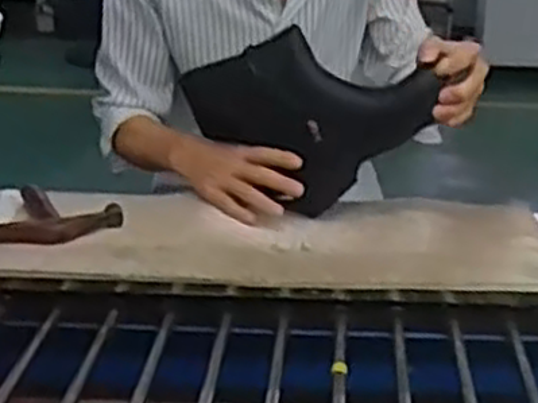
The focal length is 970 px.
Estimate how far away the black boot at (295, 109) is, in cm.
120.8
